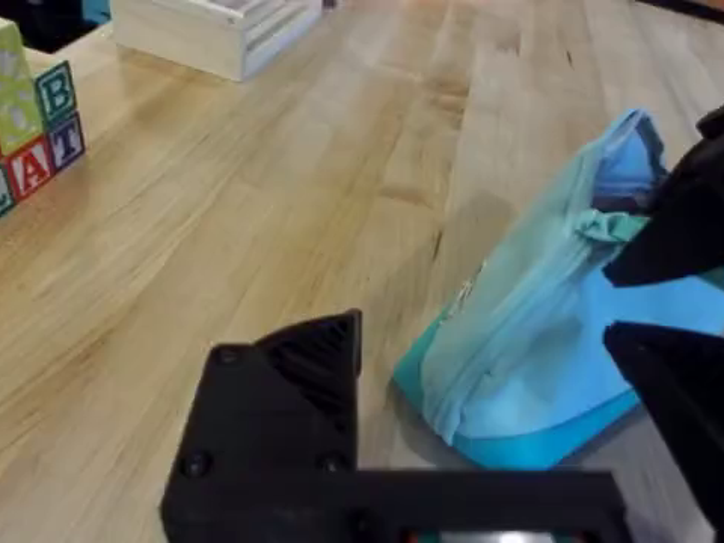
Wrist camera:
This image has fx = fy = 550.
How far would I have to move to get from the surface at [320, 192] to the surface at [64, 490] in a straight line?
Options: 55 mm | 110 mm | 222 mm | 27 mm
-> 222 mm
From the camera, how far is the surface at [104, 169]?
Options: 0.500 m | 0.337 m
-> 0.337 m
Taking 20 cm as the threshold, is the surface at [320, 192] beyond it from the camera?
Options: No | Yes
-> Yes
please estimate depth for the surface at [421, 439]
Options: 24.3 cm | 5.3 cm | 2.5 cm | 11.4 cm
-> 24.3 cm
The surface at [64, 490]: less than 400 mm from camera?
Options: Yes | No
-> Yes
